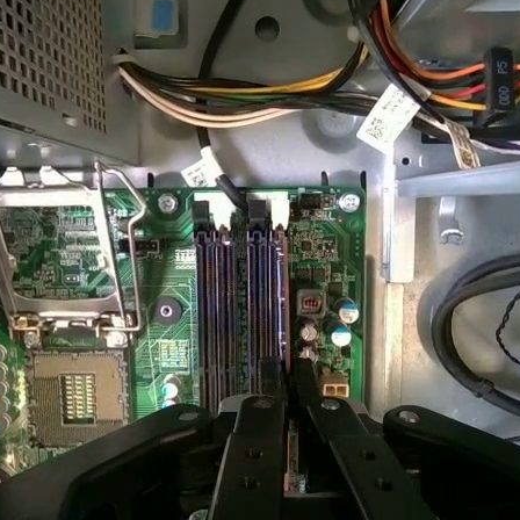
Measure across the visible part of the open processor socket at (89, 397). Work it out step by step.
True size ≈ 4.0 cm
Endpoints: (31, 399), (127, 397)
Size in pixels = √((127 − 31)² + (399 − 397)²) = 96 px
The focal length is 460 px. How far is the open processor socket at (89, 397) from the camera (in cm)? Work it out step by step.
Distance from the camera = focal length × true size ÷ size in pixels = 460 × 4.0 ÷ 96 = 19.2 cm
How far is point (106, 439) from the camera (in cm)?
9.9
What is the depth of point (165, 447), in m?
0.099
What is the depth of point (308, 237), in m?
0.183
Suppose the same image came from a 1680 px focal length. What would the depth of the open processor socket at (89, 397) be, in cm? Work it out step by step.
Distance from the camera = focal length × true size ÷ size in pixels = 1680 × 4.0 ÷ 96 = 70.0 cm
